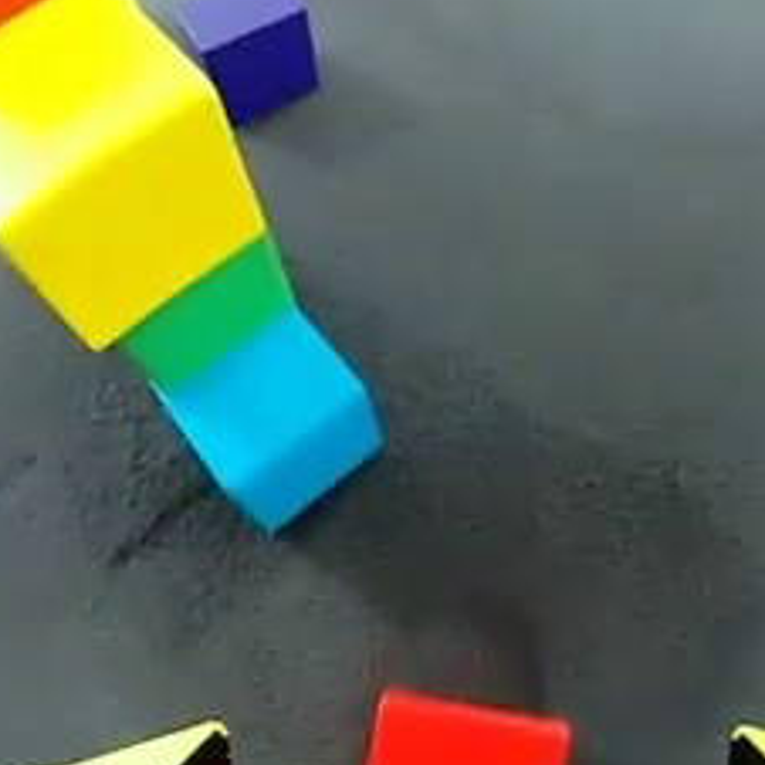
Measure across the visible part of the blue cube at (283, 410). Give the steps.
Physical span ≈ 3.0 cm
Opposite edges: (207, 468), (342, 367)
Apparent span = √((342 - 207)² + (468 - 367)²) = 169 px
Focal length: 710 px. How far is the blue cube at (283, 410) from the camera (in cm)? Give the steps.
Distance = focal length × physical span / apparent span = 710 × 3.0 / 169 = 12.6 cm
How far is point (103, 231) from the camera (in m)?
0.07
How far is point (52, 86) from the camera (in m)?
0.07
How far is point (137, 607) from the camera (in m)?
0.14
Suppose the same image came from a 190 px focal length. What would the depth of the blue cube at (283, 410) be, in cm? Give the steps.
Distance = focal length × physical span / apparent span = 190 × 3.0 / 169 = 3.4 cm
